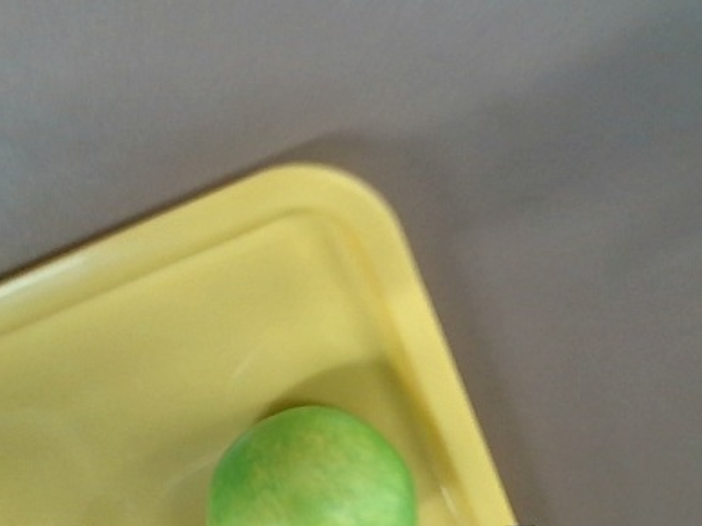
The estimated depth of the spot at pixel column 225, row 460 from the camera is 27.3 centimetres.
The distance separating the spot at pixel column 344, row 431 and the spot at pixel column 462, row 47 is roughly 15.1 centimetres.
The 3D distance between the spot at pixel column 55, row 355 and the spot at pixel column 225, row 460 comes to 8.3 centimetres.
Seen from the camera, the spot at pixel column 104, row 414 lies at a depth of 29.6 centimetres.
